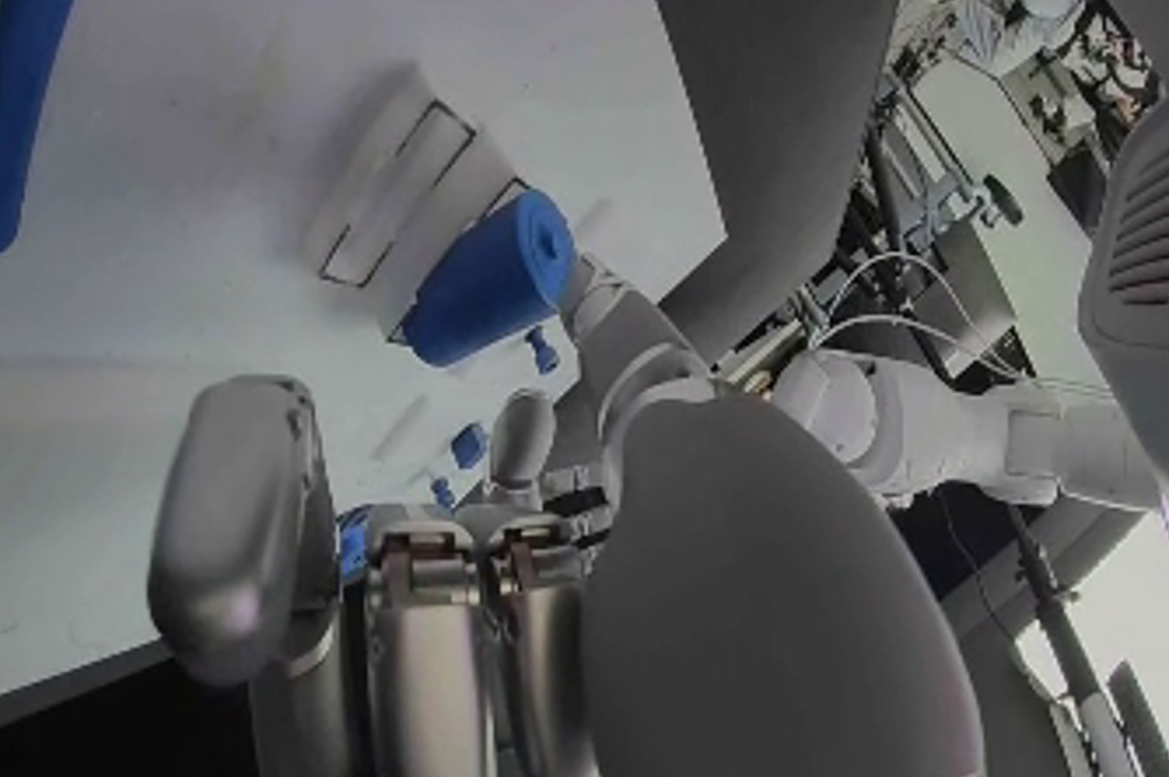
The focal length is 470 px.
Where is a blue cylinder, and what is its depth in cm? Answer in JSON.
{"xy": [509, 274], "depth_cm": 13.4}
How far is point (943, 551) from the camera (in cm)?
245.4
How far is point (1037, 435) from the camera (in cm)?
40.5
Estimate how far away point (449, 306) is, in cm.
14.4
